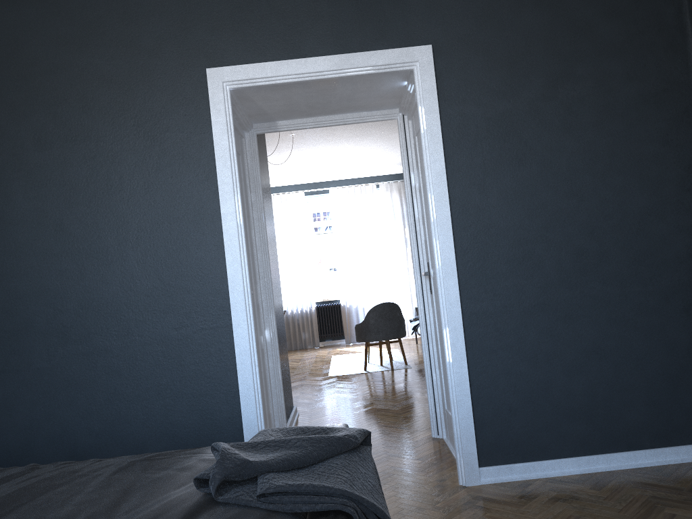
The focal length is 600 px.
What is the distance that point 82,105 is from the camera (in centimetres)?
312

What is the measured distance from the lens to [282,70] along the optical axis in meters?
3.10

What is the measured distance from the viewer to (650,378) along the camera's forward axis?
3096 mm

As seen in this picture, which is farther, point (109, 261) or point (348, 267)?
point (348, 267)

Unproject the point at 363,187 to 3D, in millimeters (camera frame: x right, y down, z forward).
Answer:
(306, -1446, 10625)

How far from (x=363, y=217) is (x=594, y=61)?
296 inches

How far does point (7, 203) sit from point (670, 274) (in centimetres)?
346

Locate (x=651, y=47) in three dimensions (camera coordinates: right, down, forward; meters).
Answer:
(1.60, -1.16, 3.13)

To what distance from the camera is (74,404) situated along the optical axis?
3.09 meters

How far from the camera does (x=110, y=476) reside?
173cm

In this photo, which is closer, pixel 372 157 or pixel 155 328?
pixel 155 328

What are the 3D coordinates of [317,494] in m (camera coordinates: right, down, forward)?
(-0.07, 0.55, 1.45)

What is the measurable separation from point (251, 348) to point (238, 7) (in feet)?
5.84

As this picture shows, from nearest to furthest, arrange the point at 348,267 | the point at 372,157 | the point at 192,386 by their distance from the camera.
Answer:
the point at 192,386 < the point at 372,157 < the point at 348,267

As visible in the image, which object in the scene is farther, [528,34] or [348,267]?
[348,267]

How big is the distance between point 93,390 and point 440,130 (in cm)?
224

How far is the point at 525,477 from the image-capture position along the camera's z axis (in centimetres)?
306

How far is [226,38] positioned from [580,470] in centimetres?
288

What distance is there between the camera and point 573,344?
10.2 ft

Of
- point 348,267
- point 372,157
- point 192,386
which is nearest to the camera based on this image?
point 192,386

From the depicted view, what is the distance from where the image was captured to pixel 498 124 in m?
3.12

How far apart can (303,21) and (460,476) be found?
250 centimetres

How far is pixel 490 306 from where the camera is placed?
122 inches
